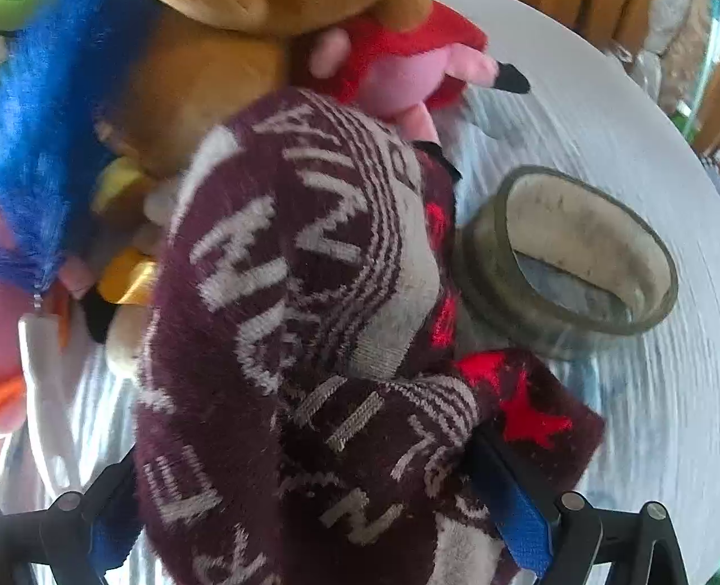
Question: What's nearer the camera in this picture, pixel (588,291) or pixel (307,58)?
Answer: pixel (307,58)

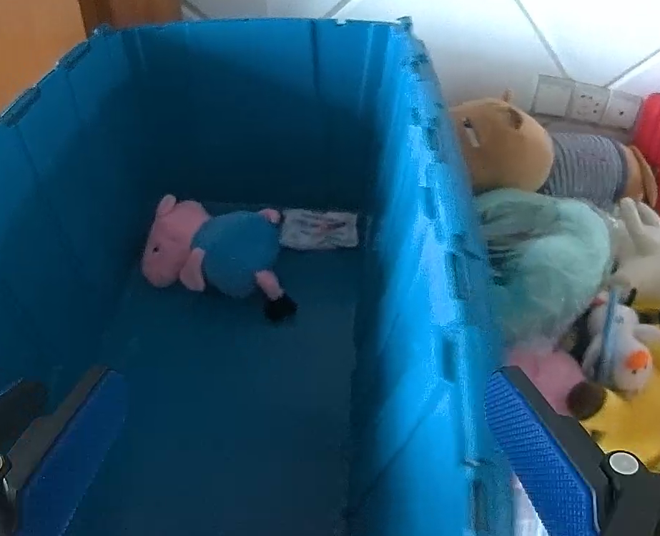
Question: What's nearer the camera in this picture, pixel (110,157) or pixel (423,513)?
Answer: pixel (423,513)

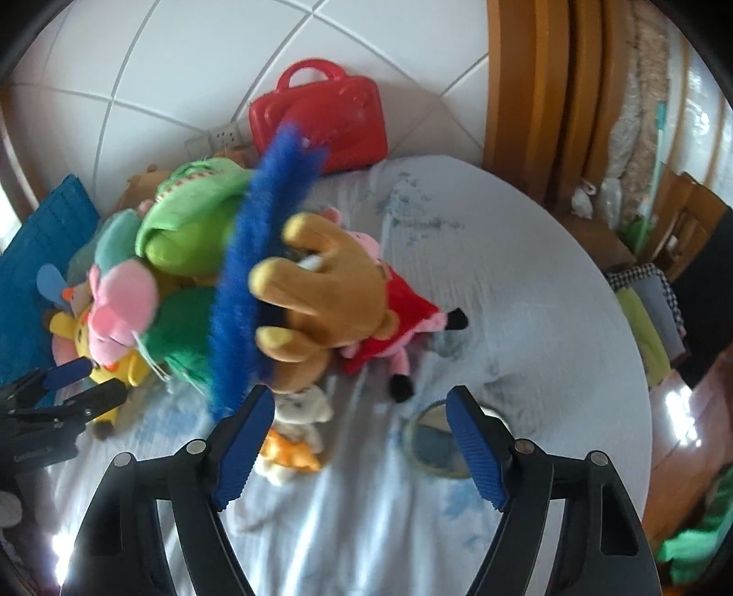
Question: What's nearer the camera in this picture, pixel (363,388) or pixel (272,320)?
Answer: pixel (272,320)

